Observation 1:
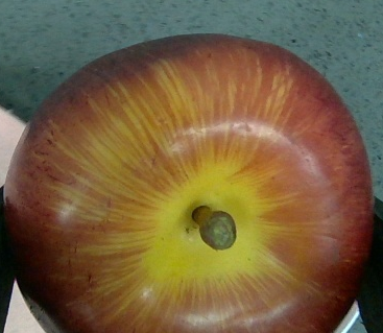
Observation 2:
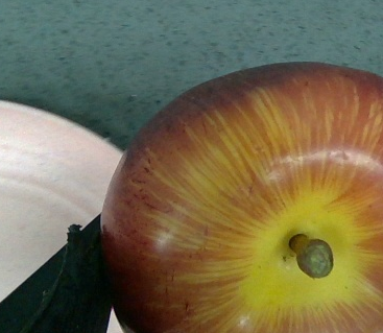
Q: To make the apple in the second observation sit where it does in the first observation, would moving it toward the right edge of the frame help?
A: no
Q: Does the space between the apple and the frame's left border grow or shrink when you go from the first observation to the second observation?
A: grow
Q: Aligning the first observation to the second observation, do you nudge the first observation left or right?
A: right
